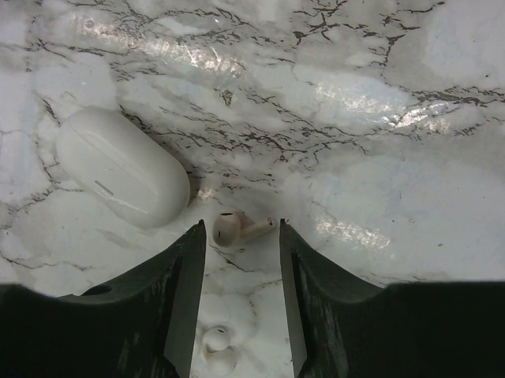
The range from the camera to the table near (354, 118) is 148 millimetres.
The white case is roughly 36 millimetres across.
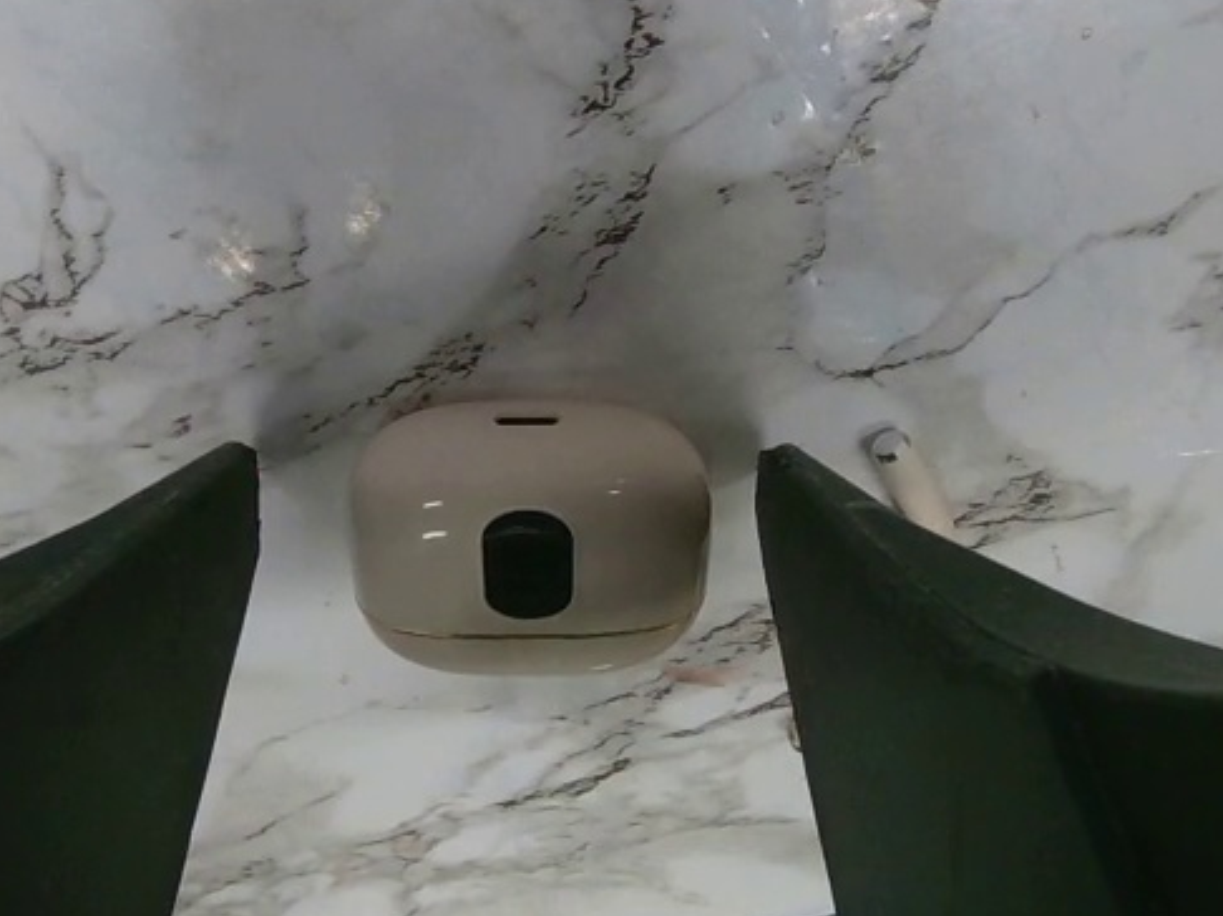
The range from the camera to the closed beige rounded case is 133 millimetres.
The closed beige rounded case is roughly 51 millimetres across.
